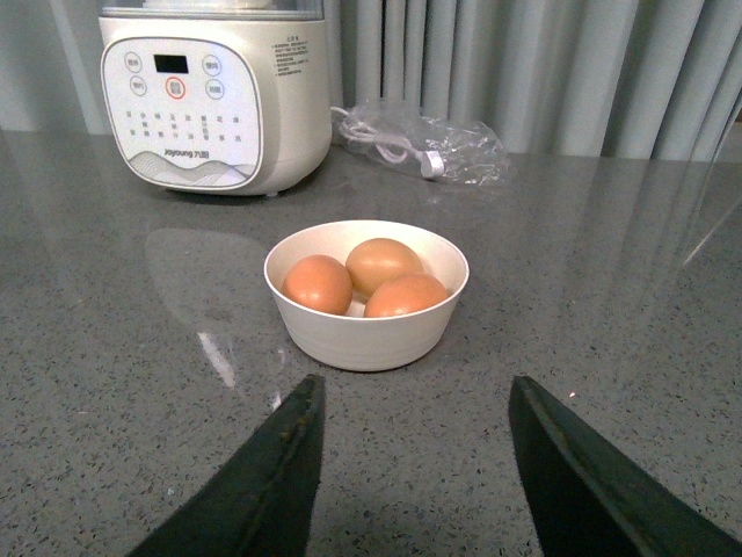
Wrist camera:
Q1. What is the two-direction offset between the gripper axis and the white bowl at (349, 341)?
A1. left: 0.8 inches, down: 2.9 inches

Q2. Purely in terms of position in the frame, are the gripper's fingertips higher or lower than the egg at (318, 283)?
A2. lower

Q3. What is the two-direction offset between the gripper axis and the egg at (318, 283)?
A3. left: 1.6 inches, down: 2.5 inches

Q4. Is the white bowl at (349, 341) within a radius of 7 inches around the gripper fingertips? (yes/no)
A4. yes

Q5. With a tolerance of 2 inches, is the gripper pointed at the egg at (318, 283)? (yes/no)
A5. no

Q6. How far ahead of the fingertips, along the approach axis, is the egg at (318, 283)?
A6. approximately 6.1 inches

